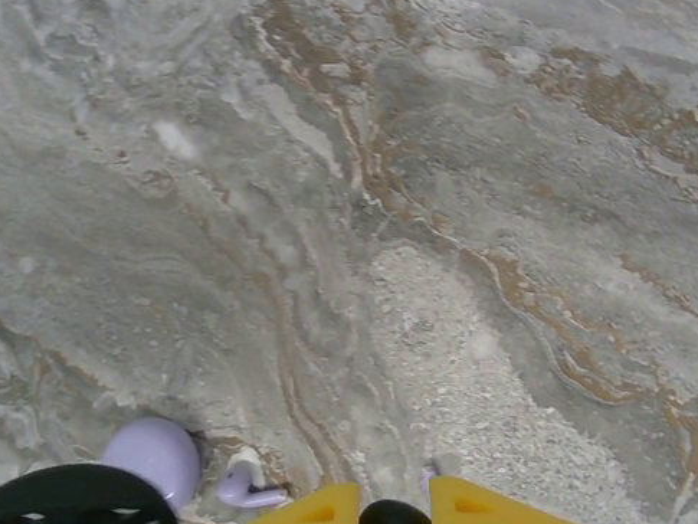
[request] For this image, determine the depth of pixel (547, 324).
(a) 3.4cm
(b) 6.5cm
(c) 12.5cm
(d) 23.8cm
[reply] (d)
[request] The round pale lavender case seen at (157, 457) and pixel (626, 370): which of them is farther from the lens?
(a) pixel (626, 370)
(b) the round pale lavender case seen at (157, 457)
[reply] (b)
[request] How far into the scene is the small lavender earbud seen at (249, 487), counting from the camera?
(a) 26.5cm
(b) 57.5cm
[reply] (a)
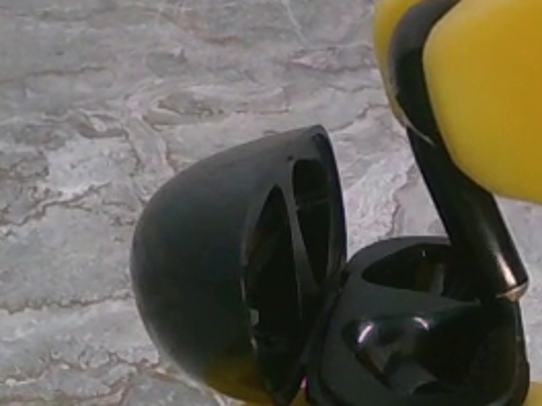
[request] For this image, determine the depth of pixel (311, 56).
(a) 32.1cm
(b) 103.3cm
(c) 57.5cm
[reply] (c)
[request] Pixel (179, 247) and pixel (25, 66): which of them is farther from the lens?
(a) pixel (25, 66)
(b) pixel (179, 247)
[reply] (a)
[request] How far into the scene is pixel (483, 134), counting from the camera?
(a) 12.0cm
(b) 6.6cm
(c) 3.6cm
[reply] (b)
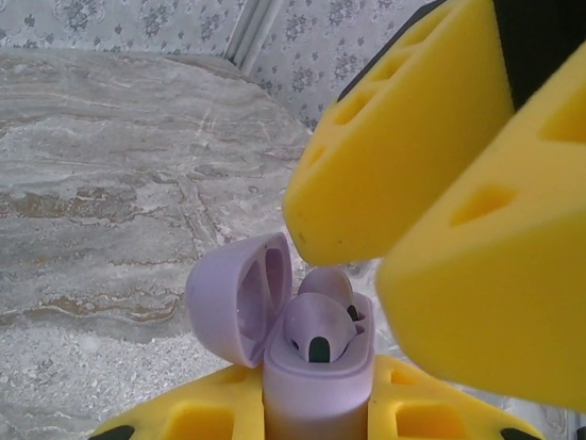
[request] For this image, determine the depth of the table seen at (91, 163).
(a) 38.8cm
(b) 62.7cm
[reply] (a)
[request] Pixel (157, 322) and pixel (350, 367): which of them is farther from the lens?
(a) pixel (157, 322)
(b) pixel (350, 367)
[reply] (a)
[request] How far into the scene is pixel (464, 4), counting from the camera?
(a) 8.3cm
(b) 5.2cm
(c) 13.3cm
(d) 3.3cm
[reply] (a)
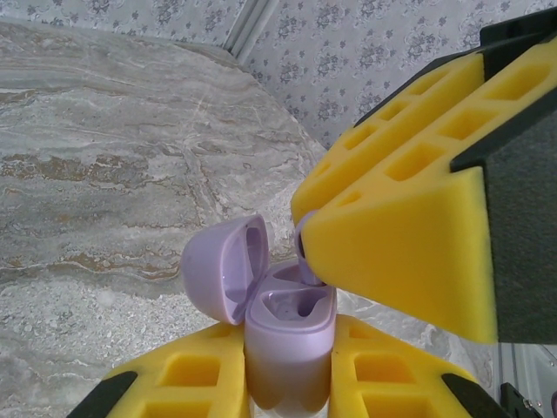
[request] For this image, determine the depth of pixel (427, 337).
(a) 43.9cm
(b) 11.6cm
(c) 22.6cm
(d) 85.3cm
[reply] (a)
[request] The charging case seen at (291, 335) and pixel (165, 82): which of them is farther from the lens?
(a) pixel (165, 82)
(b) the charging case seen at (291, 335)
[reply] (a)
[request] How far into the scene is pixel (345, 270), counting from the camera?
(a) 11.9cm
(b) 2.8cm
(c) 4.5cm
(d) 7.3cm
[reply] (d)
